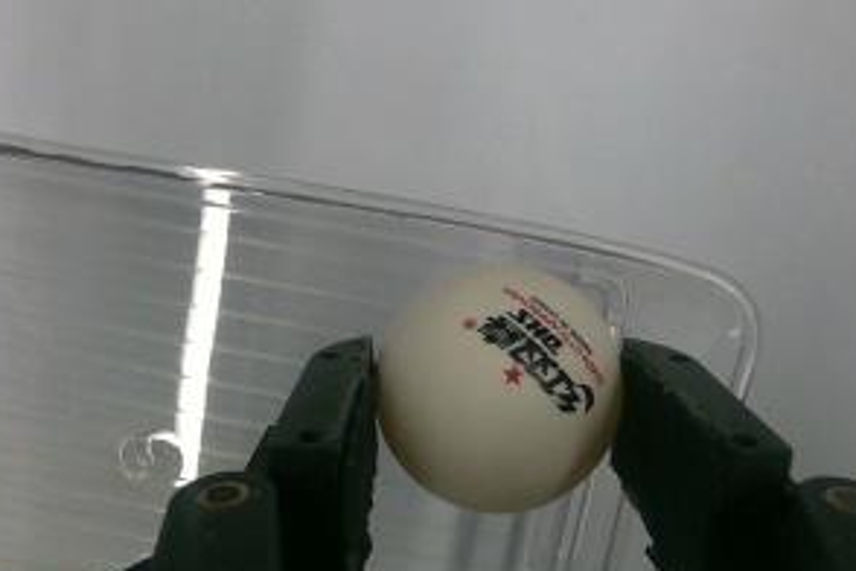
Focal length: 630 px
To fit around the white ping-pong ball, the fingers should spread 3cm.
